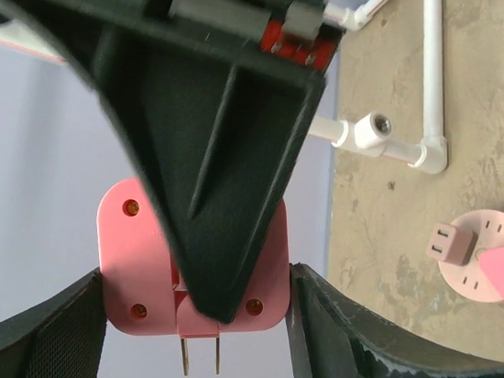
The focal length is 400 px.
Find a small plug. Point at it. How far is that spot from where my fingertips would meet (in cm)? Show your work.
Where the fingertips would meet: at (204, 271), depth ≈ 14.8 cm
Small plug: at (453, 239), depth ≈ 40.9 cm
Forward = object depth - fingertip depth = 40.9 - 14.8 = 26.1 cm
Right of the fingertips ≈ 24.5 cm
Down from the fingertips ≈ 1.1 cm
Distance = √(forward² + right² + down²) = √(26.1² + 24.5² + 1.1²) = 35.8 cm
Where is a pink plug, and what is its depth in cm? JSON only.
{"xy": [147, 304], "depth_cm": 13.6}
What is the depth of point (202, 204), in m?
0.12
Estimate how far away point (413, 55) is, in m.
0.64
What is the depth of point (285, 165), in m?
0.11
